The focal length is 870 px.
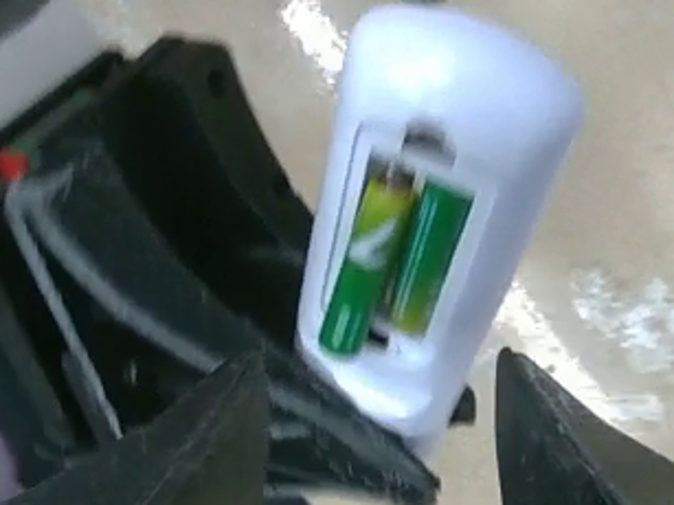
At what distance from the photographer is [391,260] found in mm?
177

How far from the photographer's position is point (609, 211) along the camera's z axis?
37.0 centimetres

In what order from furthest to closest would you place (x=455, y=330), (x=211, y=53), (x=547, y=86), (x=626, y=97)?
1. (x=626, y=97)
2. (x=211, y=53)
3. (x=455, y=330)
4. (x=547, y=86)

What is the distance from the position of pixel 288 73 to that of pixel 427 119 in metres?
0.28

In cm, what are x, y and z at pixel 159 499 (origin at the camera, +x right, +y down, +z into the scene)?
(-1.7, 2.4, 8.4)

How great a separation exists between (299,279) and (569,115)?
0.316ft

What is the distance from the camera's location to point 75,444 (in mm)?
231

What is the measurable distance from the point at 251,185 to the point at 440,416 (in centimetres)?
7.5

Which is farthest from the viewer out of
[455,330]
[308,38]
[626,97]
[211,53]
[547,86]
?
[308,38]

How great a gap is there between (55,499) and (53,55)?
0.468 ft

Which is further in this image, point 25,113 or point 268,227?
point 268,227

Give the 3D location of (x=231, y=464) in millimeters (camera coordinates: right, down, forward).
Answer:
(-14, 28, 116)

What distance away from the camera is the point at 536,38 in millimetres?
371

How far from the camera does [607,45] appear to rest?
0.36m

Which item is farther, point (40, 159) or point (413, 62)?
point (40, 159)

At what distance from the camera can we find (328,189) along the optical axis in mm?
175

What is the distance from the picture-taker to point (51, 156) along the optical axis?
0.18 meters

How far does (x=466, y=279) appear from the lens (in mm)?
170

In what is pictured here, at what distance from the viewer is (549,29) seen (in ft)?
1.21

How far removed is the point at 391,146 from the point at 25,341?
0.11 metres

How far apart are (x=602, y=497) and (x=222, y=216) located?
15.8cm

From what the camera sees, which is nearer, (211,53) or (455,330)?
(455,330)

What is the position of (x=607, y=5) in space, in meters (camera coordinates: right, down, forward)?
(0.114, -0.104, 0.358)
